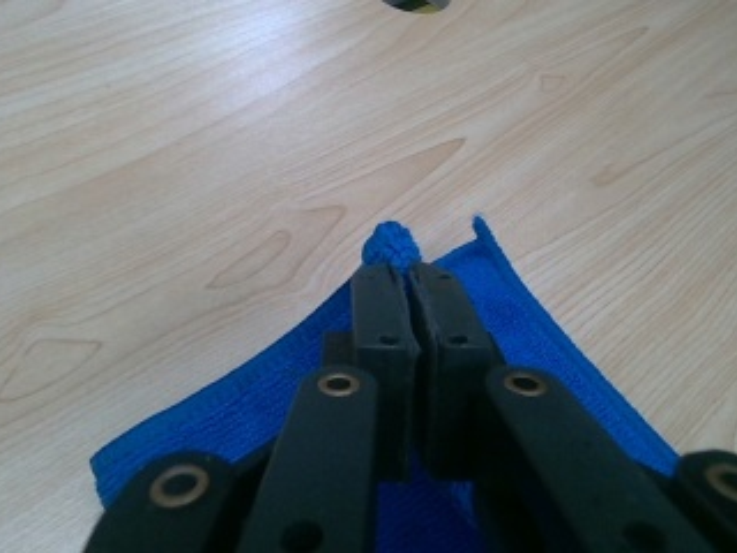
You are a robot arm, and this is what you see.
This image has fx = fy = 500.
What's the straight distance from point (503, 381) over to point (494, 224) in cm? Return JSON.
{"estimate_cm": 14.4}
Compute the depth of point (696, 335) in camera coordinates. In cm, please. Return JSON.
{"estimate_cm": 20.0}
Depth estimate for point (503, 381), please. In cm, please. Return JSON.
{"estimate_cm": 7.3}
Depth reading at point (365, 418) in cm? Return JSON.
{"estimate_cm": 6.5}
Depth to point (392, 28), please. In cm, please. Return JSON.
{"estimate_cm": 26.5}
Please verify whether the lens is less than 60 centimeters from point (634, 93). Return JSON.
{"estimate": true}
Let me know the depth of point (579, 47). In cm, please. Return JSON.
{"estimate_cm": 28.8}
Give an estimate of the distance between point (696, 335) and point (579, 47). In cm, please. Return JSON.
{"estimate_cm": 17.7}
